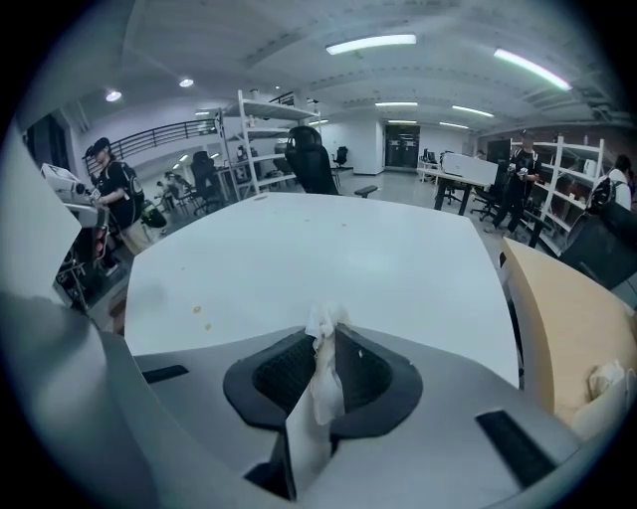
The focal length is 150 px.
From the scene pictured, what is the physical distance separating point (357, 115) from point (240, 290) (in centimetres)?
650.6

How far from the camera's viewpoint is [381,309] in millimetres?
131

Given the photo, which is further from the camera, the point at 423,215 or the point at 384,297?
the point at 423,215

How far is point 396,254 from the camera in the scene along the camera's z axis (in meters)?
0.196

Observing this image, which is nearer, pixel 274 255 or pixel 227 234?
pixel 274 255

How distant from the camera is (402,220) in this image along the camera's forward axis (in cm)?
28.6

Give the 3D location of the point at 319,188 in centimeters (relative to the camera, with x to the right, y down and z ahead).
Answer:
(-3.7, -46.5, 100.5)

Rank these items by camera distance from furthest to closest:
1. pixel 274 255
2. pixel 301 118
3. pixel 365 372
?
pixel 301 118
pixel 274 255
pixel 365 372

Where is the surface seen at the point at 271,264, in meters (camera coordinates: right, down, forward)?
(-0.077, 0.015, 0.206)

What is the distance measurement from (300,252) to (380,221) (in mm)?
176

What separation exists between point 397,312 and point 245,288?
0.567 feet

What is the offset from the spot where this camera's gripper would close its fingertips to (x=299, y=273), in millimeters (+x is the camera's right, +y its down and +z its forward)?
(-26, -28, 79)

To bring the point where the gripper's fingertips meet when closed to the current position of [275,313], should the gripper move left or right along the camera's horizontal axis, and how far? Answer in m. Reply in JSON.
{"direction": "left", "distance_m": 0.043}

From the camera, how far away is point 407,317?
120 millimetres

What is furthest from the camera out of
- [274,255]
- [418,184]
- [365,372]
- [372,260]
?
[418,184]

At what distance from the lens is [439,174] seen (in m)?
1.343

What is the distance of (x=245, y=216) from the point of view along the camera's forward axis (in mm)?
409

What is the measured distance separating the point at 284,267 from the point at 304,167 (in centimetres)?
96.9

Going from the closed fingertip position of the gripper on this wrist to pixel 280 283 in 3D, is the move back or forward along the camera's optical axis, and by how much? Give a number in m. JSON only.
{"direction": "forward", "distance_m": 0.068}

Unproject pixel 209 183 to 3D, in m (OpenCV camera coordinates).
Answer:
(-2.283, -1.403, 2.369)

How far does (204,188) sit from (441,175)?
12.524 ft

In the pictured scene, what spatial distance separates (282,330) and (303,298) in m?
0.040

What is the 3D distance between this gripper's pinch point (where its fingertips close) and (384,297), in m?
0.076

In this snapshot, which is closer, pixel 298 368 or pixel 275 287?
pixel 298 368

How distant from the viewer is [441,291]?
0.136 meters

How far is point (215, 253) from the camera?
0.824ft

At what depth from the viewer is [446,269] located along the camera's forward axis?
160 mm
